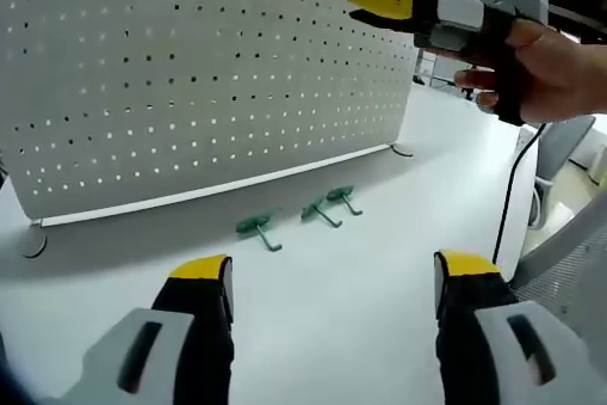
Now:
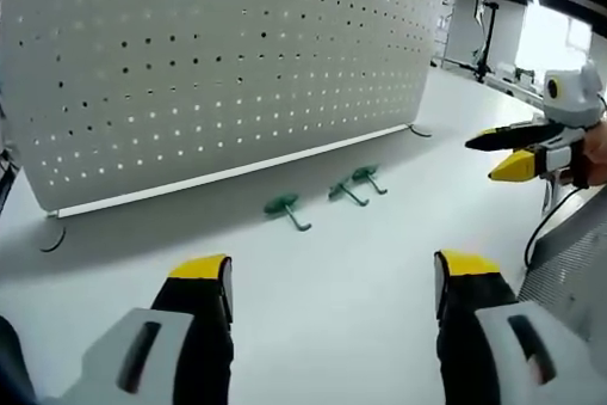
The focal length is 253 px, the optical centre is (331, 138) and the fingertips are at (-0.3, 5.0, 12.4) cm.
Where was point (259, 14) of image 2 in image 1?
[239, 35]
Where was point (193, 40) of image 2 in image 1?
[172, 59]
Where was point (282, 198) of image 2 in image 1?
[255, 218]
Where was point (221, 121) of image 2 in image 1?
[197, 140]
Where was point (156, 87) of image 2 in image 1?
[137, 105]
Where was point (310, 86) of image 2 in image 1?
[286, 106]
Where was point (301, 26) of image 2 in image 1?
[281, 46]
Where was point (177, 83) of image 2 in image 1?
[157, 100]
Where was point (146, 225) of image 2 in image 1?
[123, 239]
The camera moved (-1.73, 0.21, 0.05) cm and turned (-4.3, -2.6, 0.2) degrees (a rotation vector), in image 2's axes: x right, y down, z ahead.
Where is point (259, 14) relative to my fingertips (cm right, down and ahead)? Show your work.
Match in image 1: (239, 35)
Lens distortion: too large to triangulate
Depth ≈ 24.8 cm
Right of the camera ≈ -7.9 cm
Down from the camera ≈ -13.7 cm
Offset = (right, down, depth) − fingertips = (-7.9, -13.7, 24.8) − (-0.3, 5.0, 12.4) = (-7.6, -18.7, 12.4) cm
Is that point where the fingertips would close? no
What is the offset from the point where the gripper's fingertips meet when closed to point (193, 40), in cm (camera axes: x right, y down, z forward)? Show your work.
Match in image 1: (172, 59)
Lens distortion: too large to triangulate
Depth ≈ 21.4 cm
Right of the camera ≈ -13.9 cm
Down from the camera ≈ -10.0 cm
Offset = (right, down, depth) − fingertips = (-13.9, -10.0, 21.4) − (-0.3, 5.0, 12.4) = (-13.6, -15.0, 9.0) cm
Is that point where the fingertips would close? no
